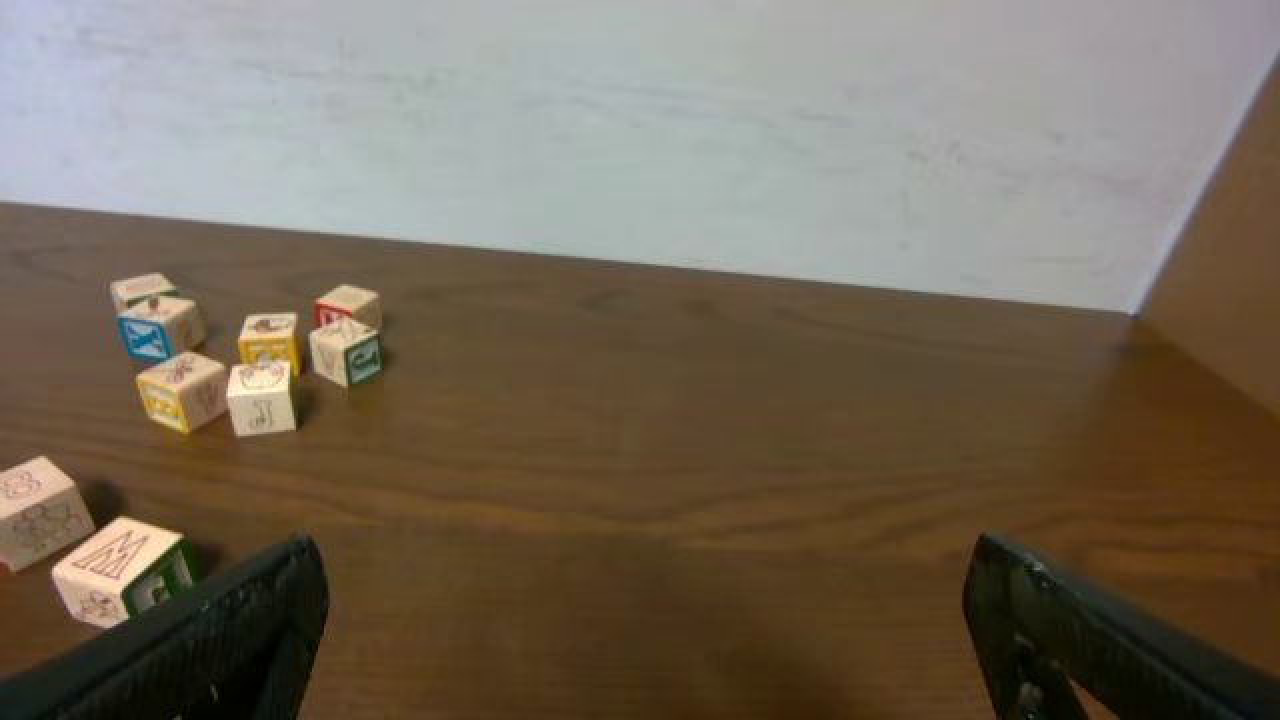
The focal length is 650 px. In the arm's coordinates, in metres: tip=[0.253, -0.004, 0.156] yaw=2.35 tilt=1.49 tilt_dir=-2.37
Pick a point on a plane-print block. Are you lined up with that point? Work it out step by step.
Plane-print block: at (185, 383)
Spot straight below the gripper: below the image
Error right in the image ≈ -0.231 m
Error up in the image ≈ 0.221 m
Image right, in the arm's axes = (cos(yaw), sin(yaw)) = (cos(2.35), sin(2.35)) = (-0.703, 0.711)
Image up, in the arm's axes = (-sin(yaw), cos(yaw)) = (-0.711, -0.703)
Move = error right × image right + error up × image up = -0.231 × (-0.703, 0.711) + 0.221 × (-0.711, -0.703) = (0.005, -0.320) m
New position = tip + move = (0.253, -0.004) + (0.005, -0.320) = (0.258, -0.324) m
Distance to move = √(0.005² + (-0.320)²) = 0.320 m
Lined up (within 0.02 m)? 0.320 ≥ 0.02, so no
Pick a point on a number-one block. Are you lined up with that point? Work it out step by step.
Number-one block: at (127, 571)
Spot straight below the gripper: below the image
Error right in the image ≈ -0.182 m
Error up in the image ≈ 0.104 m
Image right, in the arm's axes = (cos(yaw), sin(yaw)) = (cos(2.35), sin(2.35)) = (-0.703, 0.711)
Image up, in the arm's axes = (-sin(yaw), cos(yaw)) = (-0.711, -0.703)
Move = error right × image right + error up × image up = -0.182 × (-0.703, 0.711) + 0.104 × (-0.711, -0.703) = (0.054, -0.203) m
New position = tip + move = (0.253, -0.004) + (0.054, -0.203) = (0.307, -0.207) m
Distance to move = √(0.054² + (-0.203)²) = 0.210 m
Lined up (within 0.02 m)? 0.210 ≥ 0.02, so no
